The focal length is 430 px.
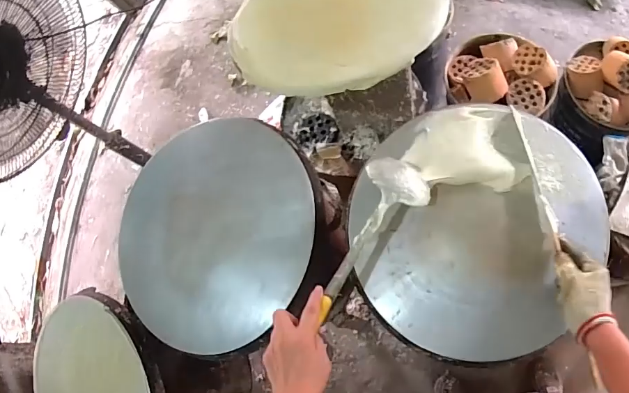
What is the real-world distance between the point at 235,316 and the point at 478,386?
3.195ft

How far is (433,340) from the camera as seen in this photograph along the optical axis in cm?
56.4

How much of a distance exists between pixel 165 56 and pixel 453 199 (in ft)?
6.35

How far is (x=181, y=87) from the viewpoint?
6.490 ft

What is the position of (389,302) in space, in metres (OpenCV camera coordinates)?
(0.105, 0.152, 0.594)

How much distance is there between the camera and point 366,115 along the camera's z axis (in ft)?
3.25

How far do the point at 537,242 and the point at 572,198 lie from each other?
0.308ft

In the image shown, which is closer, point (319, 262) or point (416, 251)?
point (416, 251)

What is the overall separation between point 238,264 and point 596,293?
0.52m

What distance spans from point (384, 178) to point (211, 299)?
13.07 inches

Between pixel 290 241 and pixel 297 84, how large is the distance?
25.5 centimetres

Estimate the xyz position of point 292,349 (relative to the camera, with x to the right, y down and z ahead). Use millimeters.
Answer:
(-31, 171, 470)

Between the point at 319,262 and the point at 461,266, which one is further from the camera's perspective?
the point at 319,262

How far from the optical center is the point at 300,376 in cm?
45.7

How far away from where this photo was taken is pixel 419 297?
1.900ft

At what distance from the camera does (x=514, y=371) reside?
120.9 cm

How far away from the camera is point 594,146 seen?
100.7cm

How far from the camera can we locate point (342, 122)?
1.01m

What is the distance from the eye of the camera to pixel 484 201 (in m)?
0.58

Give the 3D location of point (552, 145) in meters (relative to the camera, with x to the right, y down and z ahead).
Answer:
(0.359, -0.090, 0.586)
